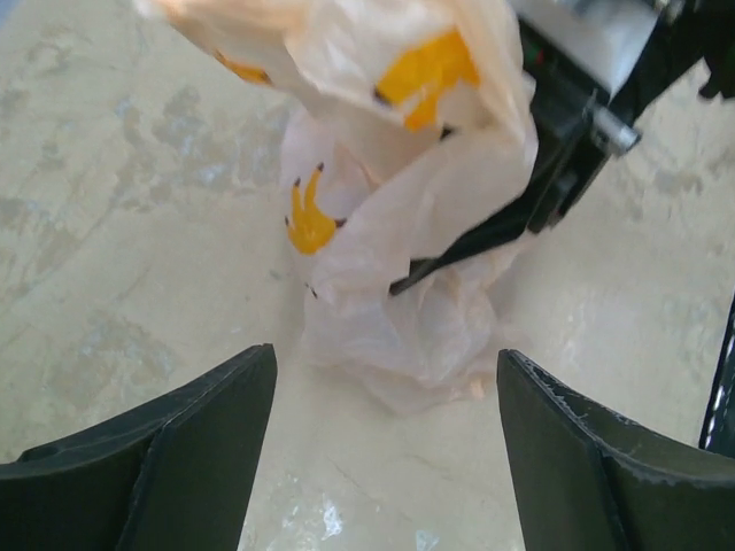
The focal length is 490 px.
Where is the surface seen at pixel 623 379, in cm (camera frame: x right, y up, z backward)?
(20.9, -8.5, -38.5)

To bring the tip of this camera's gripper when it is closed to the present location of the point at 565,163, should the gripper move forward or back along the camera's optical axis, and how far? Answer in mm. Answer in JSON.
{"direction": "forward", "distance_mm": 54}

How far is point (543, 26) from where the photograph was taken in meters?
0.17

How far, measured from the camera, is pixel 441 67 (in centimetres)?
11.2

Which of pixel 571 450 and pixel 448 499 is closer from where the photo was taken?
pixel 571 450

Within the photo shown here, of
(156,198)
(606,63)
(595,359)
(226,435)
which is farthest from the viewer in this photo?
(156,198)

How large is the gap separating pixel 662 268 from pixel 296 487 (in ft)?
1.16

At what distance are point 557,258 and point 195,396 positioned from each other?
36.9 cm

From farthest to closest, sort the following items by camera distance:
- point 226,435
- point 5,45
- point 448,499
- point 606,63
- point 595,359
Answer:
1. point 5,45
2. point 595,359
3. point 448,499
4. point 606,63
5. point 226,435

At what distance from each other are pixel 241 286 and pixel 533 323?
0.789 ft

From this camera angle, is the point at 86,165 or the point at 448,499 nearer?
the point at 448,499

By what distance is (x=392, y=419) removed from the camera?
0.38 meters

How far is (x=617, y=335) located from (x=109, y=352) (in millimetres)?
406

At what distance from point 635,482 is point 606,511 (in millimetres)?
12

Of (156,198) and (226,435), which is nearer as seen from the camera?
(226,435)

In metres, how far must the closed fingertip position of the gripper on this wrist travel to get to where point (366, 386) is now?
0.24

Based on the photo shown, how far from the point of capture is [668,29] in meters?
0.20

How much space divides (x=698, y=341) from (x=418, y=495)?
0.878 feet

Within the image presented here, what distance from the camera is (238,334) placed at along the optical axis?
398 mm

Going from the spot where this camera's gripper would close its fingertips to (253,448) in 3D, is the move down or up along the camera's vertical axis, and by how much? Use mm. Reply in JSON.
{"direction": "down", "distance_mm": 20}

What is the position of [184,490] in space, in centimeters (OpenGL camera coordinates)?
(-3.3, -3.9, -9.2)

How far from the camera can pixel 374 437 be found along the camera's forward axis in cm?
37.5

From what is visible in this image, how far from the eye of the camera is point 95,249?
41.7 cm

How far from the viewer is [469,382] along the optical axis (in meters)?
0.38

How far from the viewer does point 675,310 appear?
1.313 ft

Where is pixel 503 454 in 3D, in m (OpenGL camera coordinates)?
(0.105, -0.138, -0.371)

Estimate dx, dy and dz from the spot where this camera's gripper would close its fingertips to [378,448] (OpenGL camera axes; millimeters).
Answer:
(3, -106, -225)
